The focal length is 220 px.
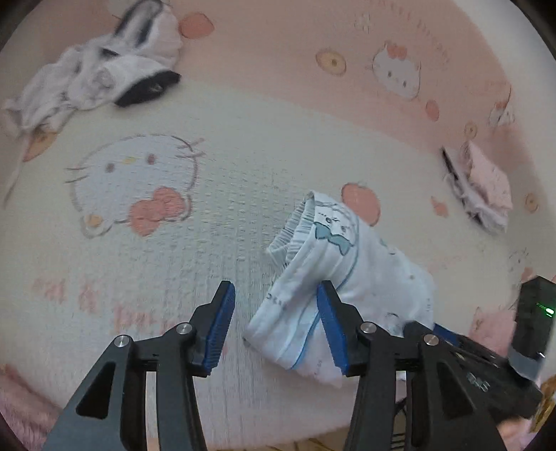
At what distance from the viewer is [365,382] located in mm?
48

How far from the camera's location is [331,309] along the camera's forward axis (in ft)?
0.296

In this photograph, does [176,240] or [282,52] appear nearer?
[176,240]

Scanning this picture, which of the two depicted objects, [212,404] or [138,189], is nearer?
[212,404]

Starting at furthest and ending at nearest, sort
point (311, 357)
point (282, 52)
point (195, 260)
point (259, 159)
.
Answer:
point (282, 52)
point (259, 159)
point (195, 260)
point (311, 357)

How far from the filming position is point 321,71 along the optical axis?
0.330m

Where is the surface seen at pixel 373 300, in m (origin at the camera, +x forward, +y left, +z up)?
(0.128, -0.062, -0.048)

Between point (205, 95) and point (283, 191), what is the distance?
17.0 cm

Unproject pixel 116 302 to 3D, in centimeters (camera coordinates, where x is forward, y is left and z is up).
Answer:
(12.4, 12.2, -5.7)

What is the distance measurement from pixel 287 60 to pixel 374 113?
188 millimetres

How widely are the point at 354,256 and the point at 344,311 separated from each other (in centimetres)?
4.5

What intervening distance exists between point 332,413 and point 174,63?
0.483m

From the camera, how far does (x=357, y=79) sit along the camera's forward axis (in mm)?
356

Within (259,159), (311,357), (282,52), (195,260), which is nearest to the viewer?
(311,357)

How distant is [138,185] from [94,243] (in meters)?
0.065

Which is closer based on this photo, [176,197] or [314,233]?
[314,233]

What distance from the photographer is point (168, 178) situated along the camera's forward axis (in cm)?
17.7

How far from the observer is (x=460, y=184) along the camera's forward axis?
330 mm

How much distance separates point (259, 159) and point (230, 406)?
223 millimetres

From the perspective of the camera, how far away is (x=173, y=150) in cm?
19.0

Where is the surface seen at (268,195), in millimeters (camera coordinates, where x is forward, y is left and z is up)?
(201, 9, 28)

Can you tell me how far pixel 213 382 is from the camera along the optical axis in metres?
0.124

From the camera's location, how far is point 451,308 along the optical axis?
22.3 cm
